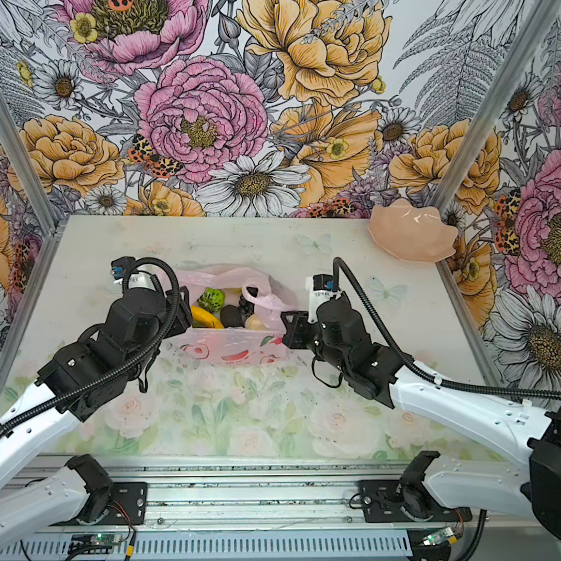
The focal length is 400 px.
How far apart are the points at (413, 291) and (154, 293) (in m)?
0.815
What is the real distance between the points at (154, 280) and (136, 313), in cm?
7.5
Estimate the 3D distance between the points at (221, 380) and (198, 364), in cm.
6.7
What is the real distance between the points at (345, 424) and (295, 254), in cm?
47.9
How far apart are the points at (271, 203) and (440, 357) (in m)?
0.618
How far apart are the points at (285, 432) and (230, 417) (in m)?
0.120
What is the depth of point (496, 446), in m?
0.478
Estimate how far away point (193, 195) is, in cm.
120.3
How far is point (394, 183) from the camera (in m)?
1.178
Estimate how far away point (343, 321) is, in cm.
61.2
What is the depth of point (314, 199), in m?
1.223
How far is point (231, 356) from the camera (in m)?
0.865
